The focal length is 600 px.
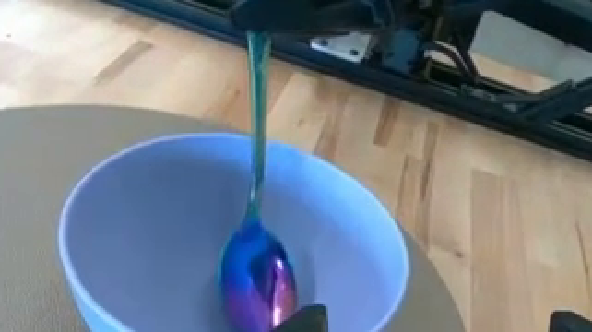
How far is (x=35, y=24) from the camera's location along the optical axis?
53.9 cm

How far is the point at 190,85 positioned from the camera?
514 millimetres

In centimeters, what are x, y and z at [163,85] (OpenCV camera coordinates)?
(-10.2, -6.2, 50.5)

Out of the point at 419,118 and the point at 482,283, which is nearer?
the point at 482,283

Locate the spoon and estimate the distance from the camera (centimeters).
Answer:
[255, 264], 29.5 centimeters

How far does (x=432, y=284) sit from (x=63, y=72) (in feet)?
1.041

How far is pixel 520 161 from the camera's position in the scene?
0.530 meters

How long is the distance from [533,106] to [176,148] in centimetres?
38.0

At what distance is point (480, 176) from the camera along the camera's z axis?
496 millimetres

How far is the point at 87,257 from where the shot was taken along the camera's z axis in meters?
0.264

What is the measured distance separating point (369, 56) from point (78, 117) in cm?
26.9

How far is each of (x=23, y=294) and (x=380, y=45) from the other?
38.4cm

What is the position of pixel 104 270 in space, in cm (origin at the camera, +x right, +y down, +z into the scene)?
(-8.3, 4.6, 27.5)

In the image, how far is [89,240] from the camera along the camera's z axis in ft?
0.878

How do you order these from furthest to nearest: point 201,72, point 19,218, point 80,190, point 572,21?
point 572,21, point 201,72, point 19,218, point 80,190

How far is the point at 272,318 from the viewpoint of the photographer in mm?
280

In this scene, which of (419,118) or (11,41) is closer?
(11,41)

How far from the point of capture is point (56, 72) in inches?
19.12
